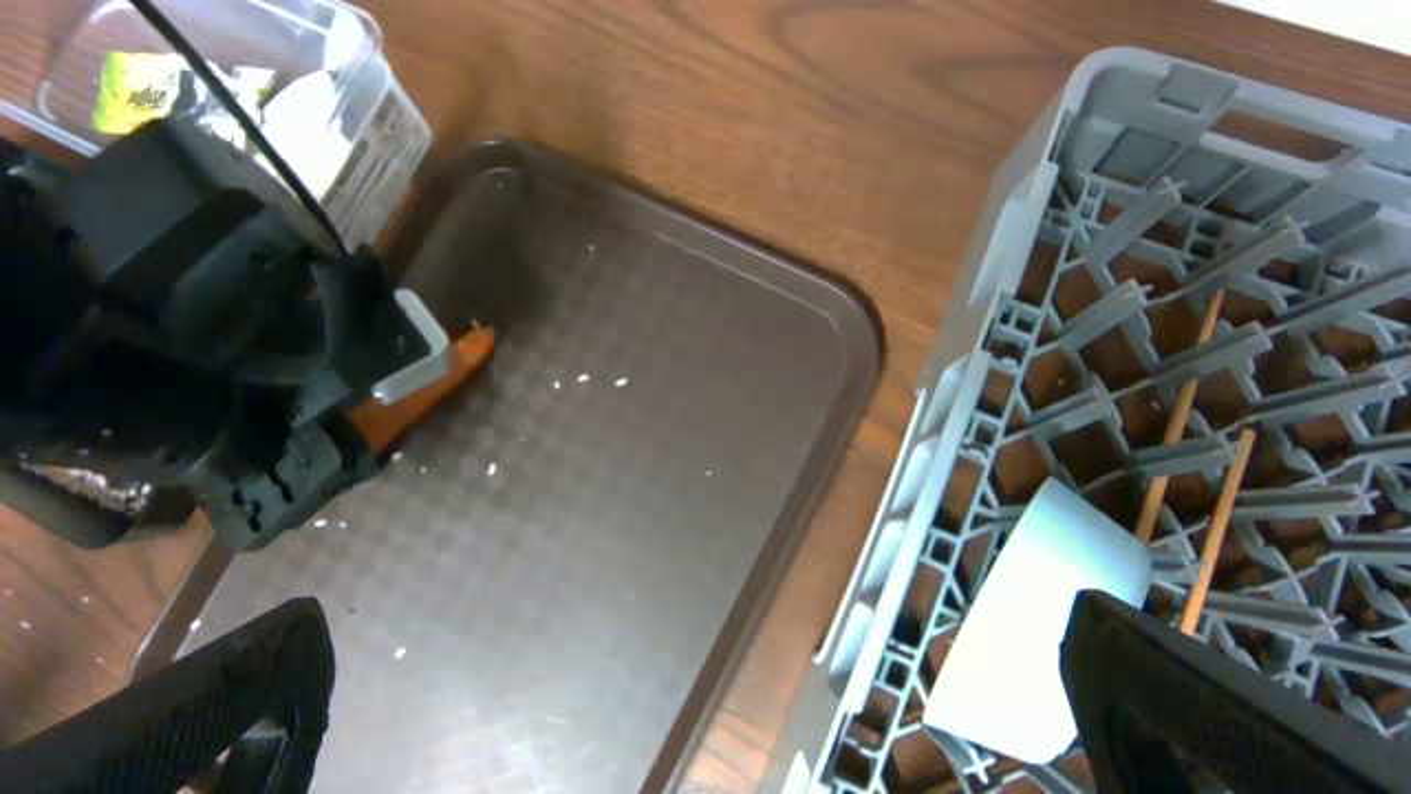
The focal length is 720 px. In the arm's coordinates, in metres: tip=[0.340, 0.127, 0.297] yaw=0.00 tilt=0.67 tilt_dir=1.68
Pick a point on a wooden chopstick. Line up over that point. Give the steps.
Wooden chopstick: pixel (1246, 437)
Spot straight below the gripper: (750, 590)
Offset right in the image ≈ 0.249 m
Offset up in the image ≈ 0.076 m
Image right, in the arm's axes = (cos(yaw), sin(yaw)) = (cos(0.00), sin(0.00)) = (1.000, 0.000)
Image up, in the arm's axes = (-sin(yaw), cos(yaw)) = (0.000, 1.000)
Move = offset right × image right + offset up × image up = 0.249 × (1.000, 0.000) + 0.076 × (0.000, 1.000) = (0.249, 0.076) m
New position = tip + move = (0.340, 0.127) + (0.249, 0.076) = (0.589, 0.203) m
Distance to move = √(0.249² + 0.076²) = 0.260 m
Lined up before moving (within 0.02 m)? 0.260 ≥ 0.02, so no
